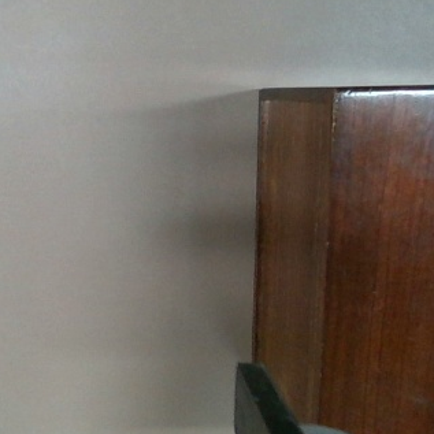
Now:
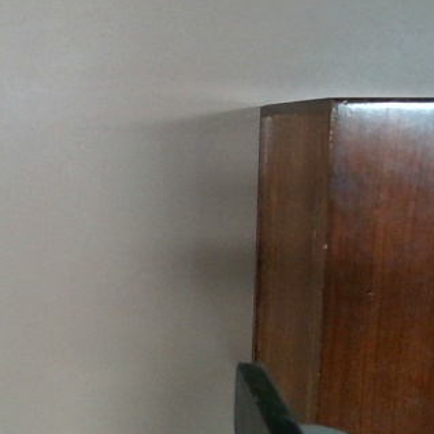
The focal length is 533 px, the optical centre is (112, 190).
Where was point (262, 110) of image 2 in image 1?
[260, 93]
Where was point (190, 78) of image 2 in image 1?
[185, 61]
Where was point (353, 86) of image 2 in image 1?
[357, 68]
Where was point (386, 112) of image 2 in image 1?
[393, 101]
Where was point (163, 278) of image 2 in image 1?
[160, 268]
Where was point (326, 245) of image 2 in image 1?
[328, 243]
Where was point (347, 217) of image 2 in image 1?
[350, 213]
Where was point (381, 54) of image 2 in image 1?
[386, 31]
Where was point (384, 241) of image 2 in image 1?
[389, 238]
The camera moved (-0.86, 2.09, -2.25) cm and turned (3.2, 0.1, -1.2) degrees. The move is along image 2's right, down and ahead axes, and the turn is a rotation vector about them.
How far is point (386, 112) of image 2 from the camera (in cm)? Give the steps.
Match in image 1: (393, 101)
Lens distortion: small
With the camera's turn undone = (393, 101) rotated by (-3.2, -0.1, 1.2) degrees = (391, 137)
Disparity in y = 137 - 112 = 25 px
Pixels from centre = 137 - 190 = -53 px
Depth = (focal length · move down - pixels from centre · move ahead) / disparity = (533 · 2.09 - (-53) · (-2.25)) / 25 = (1113.97 - 119.25) / 25 = 994.72 / 25 = 39.8 cm
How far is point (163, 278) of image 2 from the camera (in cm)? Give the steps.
Match in image 1: (160, 268)
Lens distortion: small
With the camera's turn undone = (160, 268) rotated by (-3.2, -0.1, 1.2) degrees = (158, 300)
Disparity in y = 300 - 278 = 22 px
Pixels from centre = 300 - 190 = 110 px
Depth = (focal length · move down - pixels from centre · move ahead) / disparity = (533 · 2.09 - 110 · (-2.25)) / 22 = (1113.97 - (-247.5)) / 22 = 1361.47 / 22 = 61.9 cm
